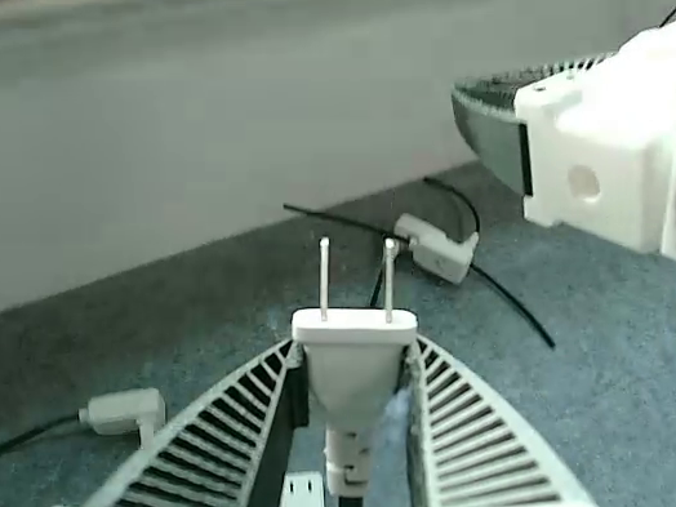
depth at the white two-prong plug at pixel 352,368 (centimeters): 14
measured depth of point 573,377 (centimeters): 47
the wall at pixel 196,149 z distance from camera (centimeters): 49
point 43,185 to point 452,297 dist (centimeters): 35
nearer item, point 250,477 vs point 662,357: point 250,477
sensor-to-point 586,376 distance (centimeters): 47
